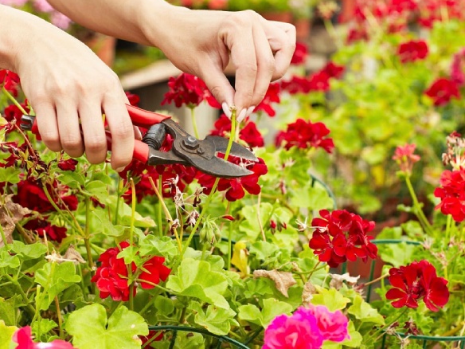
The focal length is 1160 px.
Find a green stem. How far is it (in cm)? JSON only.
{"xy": [210, 193], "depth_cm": 101.9}
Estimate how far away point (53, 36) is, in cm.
91.4
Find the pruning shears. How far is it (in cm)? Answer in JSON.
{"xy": [179, 146], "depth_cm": 98.9}
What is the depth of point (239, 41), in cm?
102.5
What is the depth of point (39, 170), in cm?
104.3
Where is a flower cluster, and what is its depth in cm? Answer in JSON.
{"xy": [119, 274], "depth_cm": 97.8}
